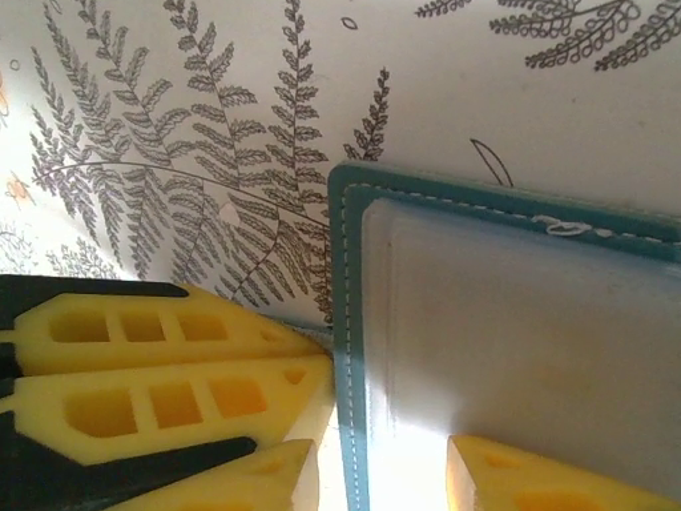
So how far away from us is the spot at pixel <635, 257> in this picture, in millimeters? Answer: Roughly 68 mm
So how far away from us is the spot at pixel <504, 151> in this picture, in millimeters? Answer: Roughly 78 mm
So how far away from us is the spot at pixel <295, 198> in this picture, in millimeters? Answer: Roughly 111 mm
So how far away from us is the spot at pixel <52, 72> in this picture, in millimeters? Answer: Roughly 156 mm
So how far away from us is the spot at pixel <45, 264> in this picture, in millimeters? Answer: Roughly 219 mm
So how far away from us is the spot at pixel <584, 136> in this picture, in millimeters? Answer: Roughly 70 mm
